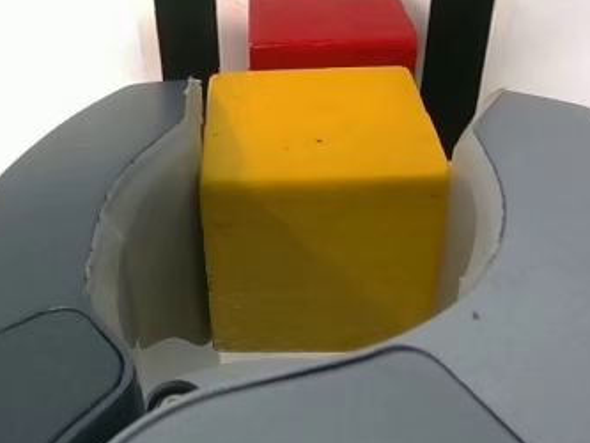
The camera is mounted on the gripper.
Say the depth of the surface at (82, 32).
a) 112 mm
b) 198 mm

b) 198 mm

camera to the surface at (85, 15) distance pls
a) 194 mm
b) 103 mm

a) 194 mm

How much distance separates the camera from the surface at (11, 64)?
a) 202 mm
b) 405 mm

a) 202 mm

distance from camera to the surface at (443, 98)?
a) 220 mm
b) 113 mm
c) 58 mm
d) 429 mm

a) 220 mm

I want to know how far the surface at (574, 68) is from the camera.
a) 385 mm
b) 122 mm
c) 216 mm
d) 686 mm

c) 216 mm

